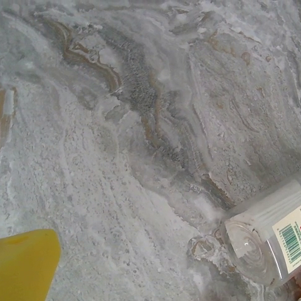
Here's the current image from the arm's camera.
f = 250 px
### Would a 0.04 m advance of the TCP along its approach vector fall short of the white label at (296,220)?
A) No
B) Yes
B

### Is the white label at (296,220) rightward of where the gripper currently is?
A) No
B) Yes
B

